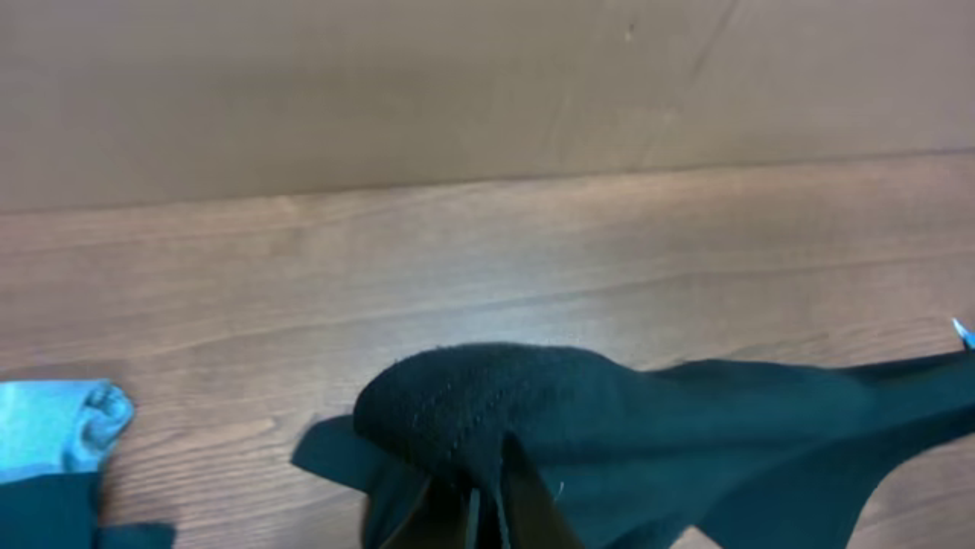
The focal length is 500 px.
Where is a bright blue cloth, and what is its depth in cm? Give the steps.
Position in the image: (66, 418)
Opposite edges: (65, 382), (67, 472)
Apparent size = sqrt((67 - 65)^2 + (472 - 382)^2) = 90 px
Physical size ≈ 7.5 cm
Depth = focal length * physical size / apparent size = 500 * 7.5 / 90 = 41.7 cm
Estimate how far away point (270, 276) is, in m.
0.527
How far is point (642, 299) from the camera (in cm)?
58.4
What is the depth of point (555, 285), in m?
0.574
